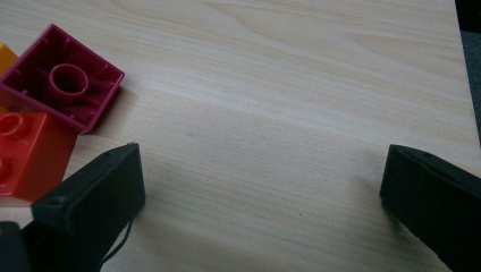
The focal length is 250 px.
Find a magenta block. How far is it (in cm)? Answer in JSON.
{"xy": [60, 82], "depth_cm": 10.3}
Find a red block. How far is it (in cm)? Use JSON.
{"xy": [38, 141], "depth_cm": 8.7}
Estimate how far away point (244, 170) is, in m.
0.103
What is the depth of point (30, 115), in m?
0.092
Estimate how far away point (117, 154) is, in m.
0.073
